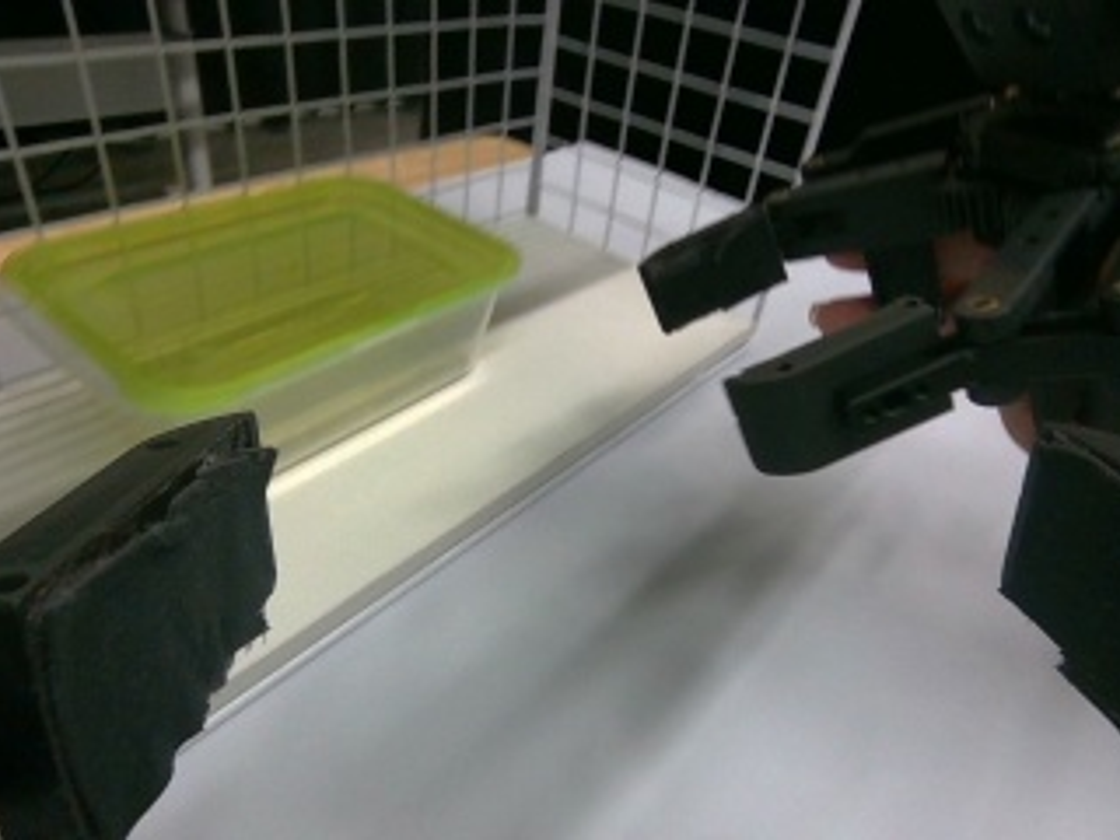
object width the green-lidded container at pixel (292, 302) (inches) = 6
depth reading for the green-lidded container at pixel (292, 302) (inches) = 13
